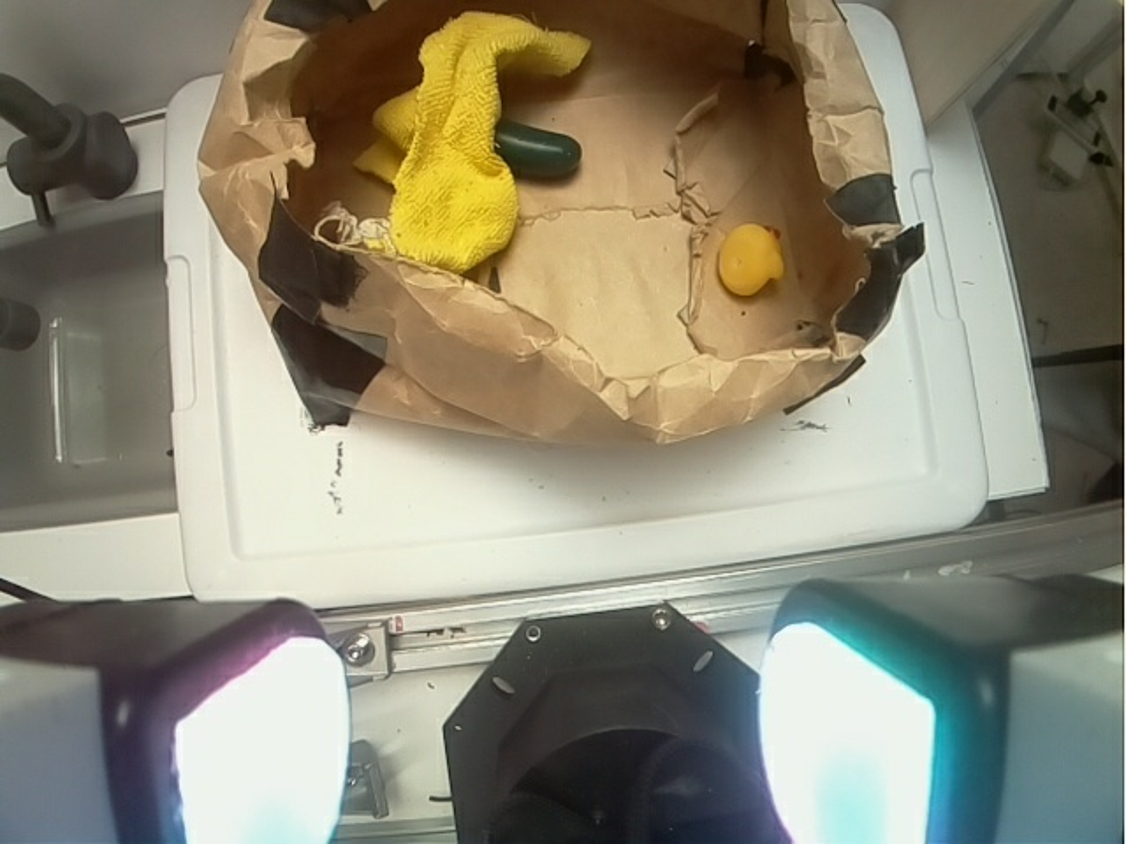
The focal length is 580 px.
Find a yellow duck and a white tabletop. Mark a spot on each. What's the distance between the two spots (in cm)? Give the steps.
Yellow duck: pixel (748, 261), depth ≈ 27.6 cm
White tabletop: pixel (526, 493), depth ≈ 28.8 cm
Difference across the image ≈ 15.5 cm
Depth difference = 28.8 - 27.6 = 1.2 cm
Total distance = √(difference across the image² + depth difference²) = √(15.5² + 1.2²) = 15.5 cm
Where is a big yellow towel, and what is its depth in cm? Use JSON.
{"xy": [456, 152], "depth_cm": 26.6}
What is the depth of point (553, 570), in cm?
28.4
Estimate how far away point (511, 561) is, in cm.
28.5
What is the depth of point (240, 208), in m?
0.204
